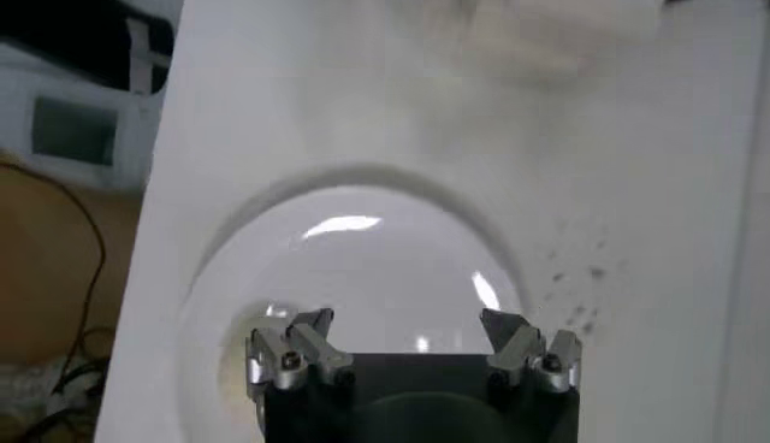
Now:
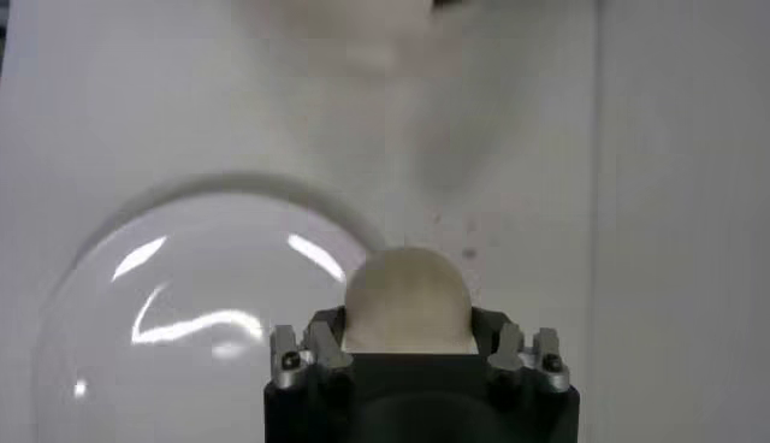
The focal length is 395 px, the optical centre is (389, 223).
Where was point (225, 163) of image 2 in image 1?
[357, 170]
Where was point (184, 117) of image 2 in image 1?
[324, 122]
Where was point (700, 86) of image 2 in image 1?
out of view
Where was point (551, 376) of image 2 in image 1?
on the gripper
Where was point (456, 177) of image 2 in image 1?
[582, 206]
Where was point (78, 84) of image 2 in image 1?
[233, 84]
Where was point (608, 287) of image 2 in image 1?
[734, 340]
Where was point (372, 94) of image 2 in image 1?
[506, 113]
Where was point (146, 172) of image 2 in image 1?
[283, 172]
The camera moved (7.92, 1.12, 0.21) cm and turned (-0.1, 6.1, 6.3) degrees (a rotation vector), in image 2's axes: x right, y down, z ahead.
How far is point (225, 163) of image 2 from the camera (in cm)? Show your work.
Match in image 1: (357, 170)
Lens distortion: small
With the camera's turn undone = (357, 170) rotated by (0.1, -6.1, -6.3) degrees = (308, 175)
Disparity in x = 308 - 225 = 83 px
Pixels from centre = 308 - 389 = -81 px
Depth = (focal length * move right - pixels from centre * move ahead) / disparity = (395 * 7.92 - (-81) * 0.21) / 83 = (3128.4 - (-17.01)) / 83 = 3145.41 / 83 = 37.9 cm
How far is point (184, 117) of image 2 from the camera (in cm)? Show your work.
Match in image 1: (324, 122)
Lens distortion: small
With the camera's turn undone = (324, 122) rotated by (0.1, -6.1, -6.3) degrees = (269, 129)
Disparity in x = 269 - 184 = 85 px
Pixels from centre = 269 - 389 = -120 px
Depth = (focal length * move right - pixels from centre * move ahead) / disparity = (395 * 7.92 - (-120) * 0.21) / 85 = (3128.4 - (-25.2)) / 85 = 3153.6 / 85 = 37.1 cm
